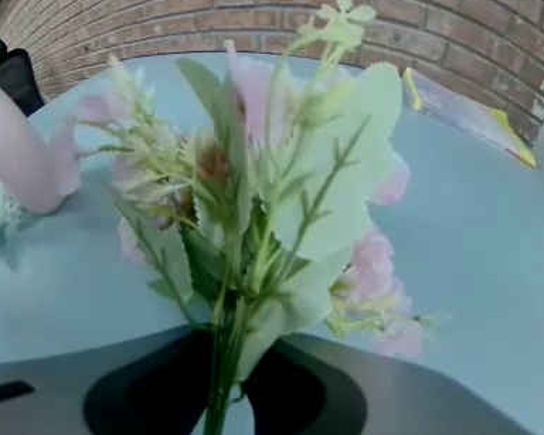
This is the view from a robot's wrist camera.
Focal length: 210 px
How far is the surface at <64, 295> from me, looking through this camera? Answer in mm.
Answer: 104
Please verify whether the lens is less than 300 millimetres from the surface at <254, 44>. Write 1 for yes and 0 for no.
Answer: 0
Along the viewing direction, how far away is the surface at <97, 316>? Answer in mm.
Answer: 100
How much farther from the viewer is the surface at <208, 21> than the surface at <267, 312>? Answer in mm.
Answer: 349
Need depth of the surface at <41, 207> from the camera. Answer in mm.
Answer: 132
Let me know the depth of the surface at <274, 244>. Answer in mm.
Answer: 87
